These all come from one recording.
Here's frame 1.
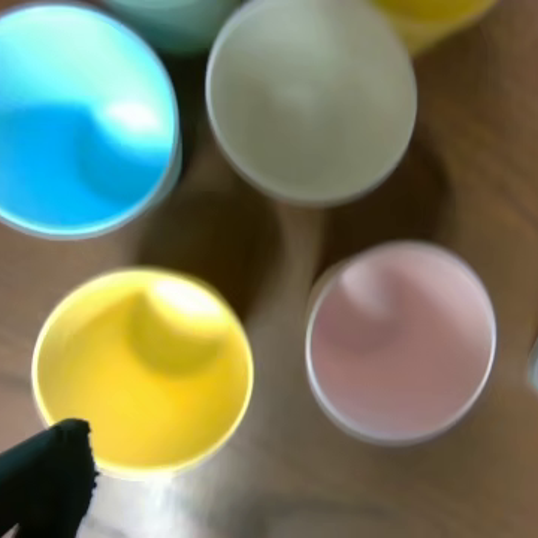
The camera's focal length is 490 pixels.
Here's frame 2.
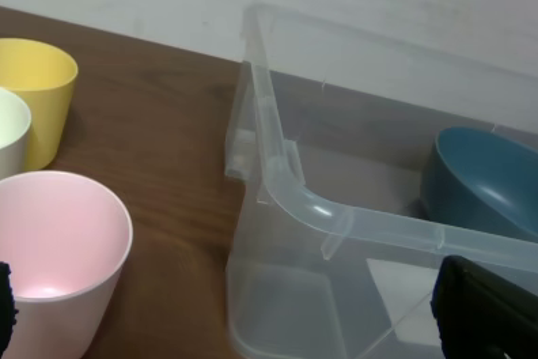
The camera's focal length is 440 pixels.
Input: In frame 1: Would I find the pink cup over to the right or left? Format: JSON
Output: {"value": "right"}
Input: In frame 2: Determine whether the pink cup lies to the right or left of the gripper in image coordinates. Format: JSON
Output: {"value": "left"}
